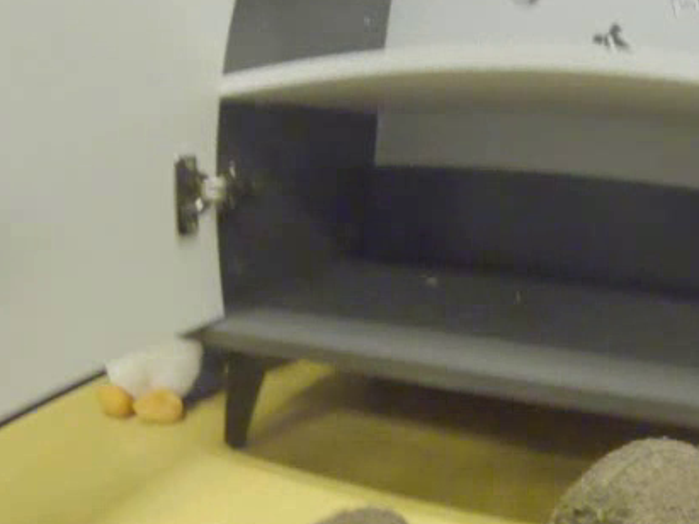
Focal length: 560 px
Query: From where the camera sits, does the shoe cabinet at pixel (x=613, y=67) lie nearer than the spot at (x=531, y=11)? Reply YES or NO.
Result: YES
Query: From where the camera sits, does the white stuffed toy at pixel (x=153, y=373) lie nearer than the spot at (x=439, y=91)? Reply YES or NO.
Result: NO
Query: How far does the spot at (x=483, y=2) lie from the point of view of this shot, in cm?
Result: The camera sees the spot at (x=483, y=2) at a depth of 53.4 cm.
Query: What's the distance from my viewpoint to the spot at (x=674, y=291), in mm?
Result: Looking through the camera, the spot at (x=674, y=291) is about 442 mm away.
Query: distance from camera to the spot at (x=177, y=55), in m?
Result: The estimated depth of the spot at (x=177, y=55) from the camera is 0.351 m.
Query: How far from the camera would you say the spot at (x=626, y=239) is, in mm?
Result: From where the picture was taken, the spot at (x=626, y=239) is about 487 mm away.
